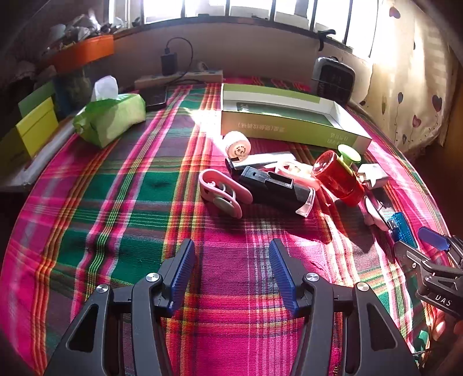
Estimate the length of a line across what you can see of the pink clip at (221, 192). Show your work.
True size ≈ 2.6 cm
Edges: (214, 205), (231, 178)
Size in pixels = sqrt((231 - 214)^2 + (205 - 178)^2) = 32 px
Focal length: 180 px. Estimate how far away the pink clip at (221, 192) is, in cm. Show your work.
Distance from the camera = focal length * true size / size in pixels = 180 * 2.6 / 32 = 14.6 cm
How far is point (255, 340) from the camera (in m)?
0.085
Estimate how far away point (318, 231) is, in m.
0.139
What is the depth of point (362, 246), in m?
0.129
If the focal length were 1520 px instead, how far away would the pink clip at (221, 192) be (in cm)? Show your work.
Distance from the camera = focal length * true size / size in pixels = 1520 * 2.6 / 32 = 123.5 cm
